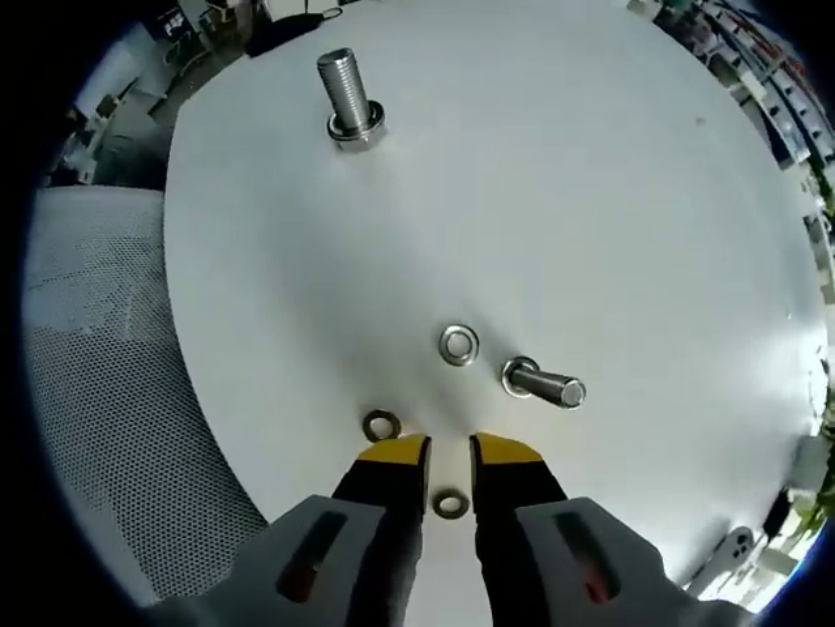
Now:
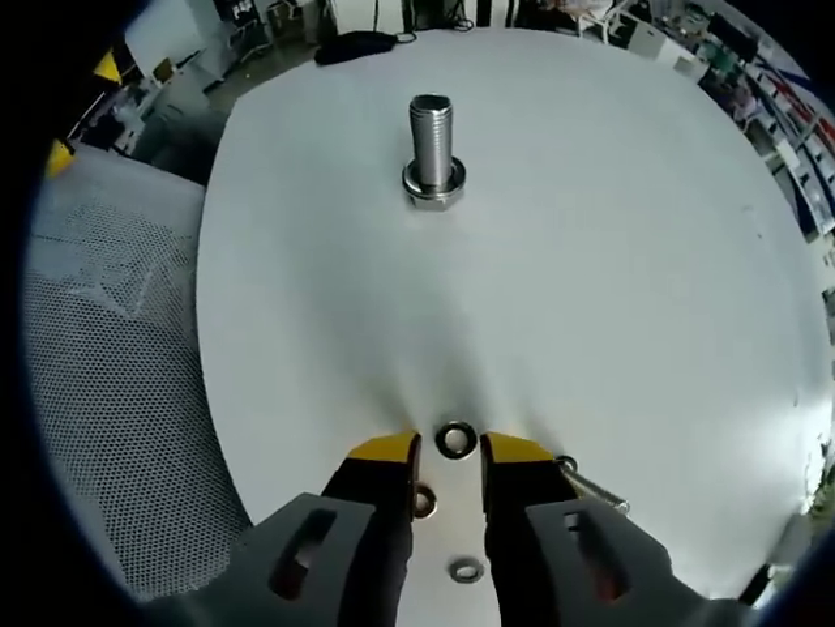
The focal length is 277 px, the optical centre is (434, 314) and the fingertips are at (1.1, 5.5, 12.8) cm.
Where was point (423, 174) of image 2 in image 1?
[344, 119]
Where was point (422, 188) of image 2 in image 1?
[344, 132]
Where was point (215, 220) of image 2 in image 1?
[177, 219]
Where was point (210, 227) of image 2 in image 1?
[173, 227]
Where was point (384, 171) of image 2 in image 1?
[314, 130]
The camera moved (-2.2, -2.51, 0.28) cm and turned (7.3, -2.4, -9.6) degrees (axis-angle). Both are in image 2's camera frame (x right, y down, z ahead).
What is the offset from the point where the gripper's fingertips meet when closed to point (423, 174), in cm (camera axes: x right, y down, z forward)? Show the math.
Match in image 1: (344, 119)
Lens distortion: too large to triangulate
Depth ≈ 13.4 cm
Right of the camera ≈ -0.6 cm
Down from the camera ≈ -7.5 cm
From the fingertips = (right, down, depth) − fingertips = (-0.6, -7.5, 13.4) − (1.1, 5.5, 12.8) = (-1.7, -13.0, 0.6) cm
Between the fingers? no
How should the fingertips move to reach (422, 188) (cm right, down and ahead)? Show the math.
Match in image 1: (344, 132)
Lens distortion: too large to triangulate
Depth ≈ 14.1 cm
Right of the camera ≈ -0.7 cm
Down from the camera ≈ -6.9 cm
From the fingertips = (right, down, depth) − fingertips = (-0.7, -6.9, 14.1) − (1.1, 5.5, 12.8) = (-1.8, -12.4, 1.3) cm
Between the fingers? no
